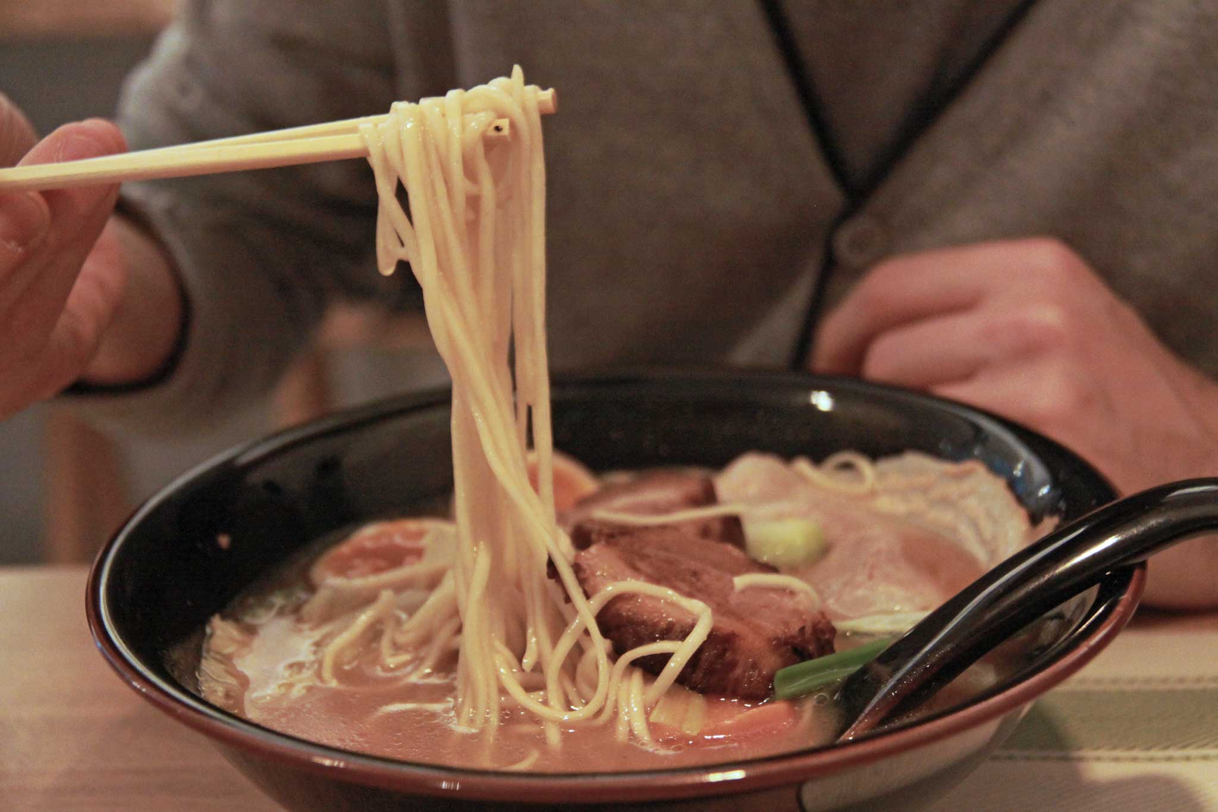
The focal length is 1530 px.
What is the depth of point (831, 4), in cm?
45.7
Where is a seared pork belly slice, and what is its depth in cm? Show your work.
Pixel: (706, 580)
Edge pixels: (577, 553), (831, 652)
Size in pixels = √((831 - 577)² + (652 - 553)²) = 273 px
Physical size ≈ 5.7 cm
Depth = focal length × physical size / size in pixels = 1530 × 5.7 / 273 = 31.9 cm
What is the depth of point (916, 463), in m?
0.40
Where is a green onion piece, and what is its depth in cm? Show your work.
Pixel: (823, 670)
Edge pixels: (774, 690), (892, 640)
Size in pixels = √((892 - 774)² + (690 - 640)²) = 128 px
Physical size ≈ 2.6 cm
Depth = focal length × physical size / size in pixels = 1530 × 2.6 / 128 = 31.1 cm
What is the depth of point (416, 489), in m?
0.41
